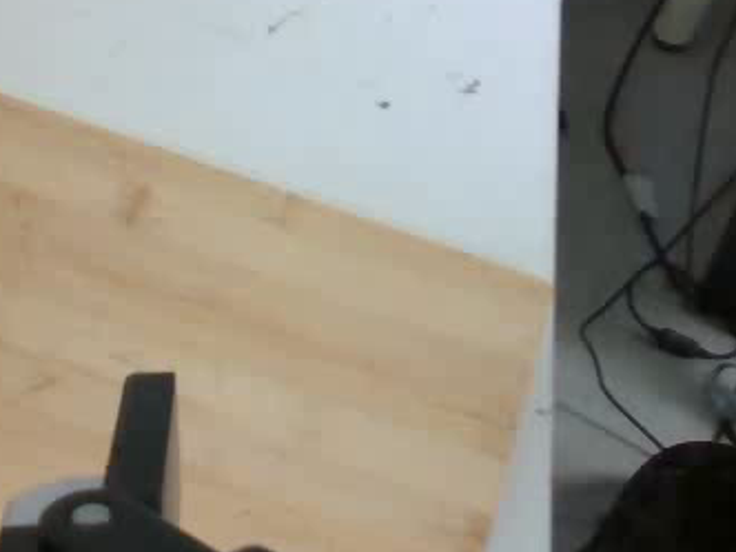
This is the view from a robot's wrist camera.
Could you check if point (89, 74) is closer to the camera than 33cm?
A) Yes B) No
B
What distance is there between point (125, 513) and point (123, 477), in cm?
1.4cm
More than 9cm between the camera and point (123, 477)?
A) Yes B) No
A
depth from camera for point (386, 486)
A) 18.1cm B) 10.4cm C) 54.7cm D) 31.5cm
C
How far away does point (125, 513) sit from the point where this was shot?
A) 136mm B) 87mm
A
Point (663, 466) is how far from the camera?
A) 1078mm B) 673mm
A
